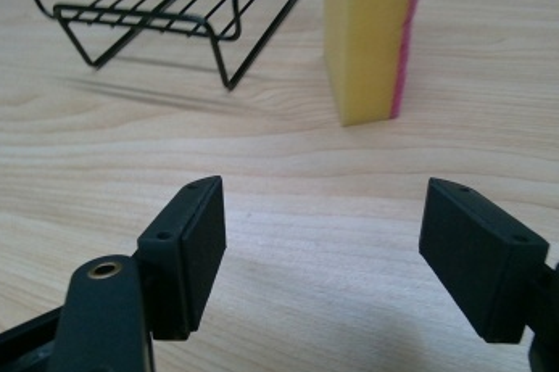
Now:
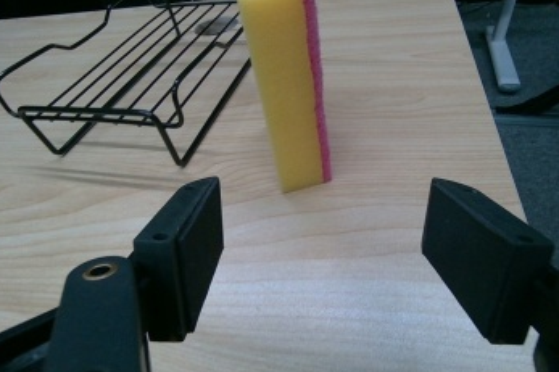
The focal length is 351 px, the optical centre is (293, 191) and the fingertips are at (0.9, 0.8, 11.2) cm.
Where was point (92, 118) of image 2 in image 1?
[137, 24]
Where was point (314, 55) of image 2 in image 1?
out of view
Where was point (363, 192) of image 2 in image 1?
[434, 133]
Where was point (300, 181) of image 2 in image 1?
[365, 114]
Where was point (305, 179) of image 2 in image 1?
[369, 115]
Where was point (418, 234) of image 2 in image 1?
[496, 183]
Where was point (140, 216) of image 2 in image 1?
[183, 137]
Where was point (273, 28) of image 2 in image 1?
out of view
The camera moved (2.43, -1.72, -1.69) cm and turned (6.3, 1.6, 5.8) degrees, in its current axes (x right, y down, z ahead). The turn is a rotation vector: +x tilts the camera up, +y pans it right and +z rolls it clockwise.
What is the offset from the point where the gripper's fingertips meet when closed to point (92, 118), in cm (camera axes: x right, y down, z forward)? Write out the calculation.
In image 1: (137, 24)
Lens distortion: small
Without the rotation = (137, 24) rotated by (-6.3, -1.6, -5.8) degrees = (118, 84)
Parallax in y = 84 - 118 = -34 px
Pixels from centre = 84 - 191 = -107 px
Depth = (focal length * move down - pixels from centre * move ahead) / parallax = (351 * (-1.72) - (-107) * (-1.69)) / (-34) = (-603.72 - 180.83) / (-34) = -784.55 / (-34) = 23.1 cm
Right of the camera = (x - centre x) * depth / focal length = (92 - 293) * 23.1 / 351 = -13.2 cm
Down from the camera = (y - centre y) * depth / focal length = (118 - 191) * 23.1 / 351 = -4.8 cm
Offset = (right, down, depth) - fingertips = (-13.2, -4.8, 23.1) - (0.9, 0.8, 11.2) = (-14.1, -5.6, 11.9) cm
Between the fingers? no
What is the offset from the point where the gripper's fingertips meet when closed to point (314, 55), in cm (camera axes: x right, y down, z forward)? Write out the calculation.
In image 1: out of view, so can't triangulate
Depth ~ 14.6 cm
Right of the camera = (x - centre x) * depth / focal length = (314 - 293) * 14.6 / 351 = 0.9 cm
Down from the camera = (y - centre y) * depth / focal length = (55 - 191) * 14.6 / 351 = -5.7 cm
Offset = (right, down, depth) - fingertips = (0.9, -5.7, 14.6) - (0.9, 0.8, 11.2) = (0.0, -6.5, 3.4) cm
Between the fingers? no
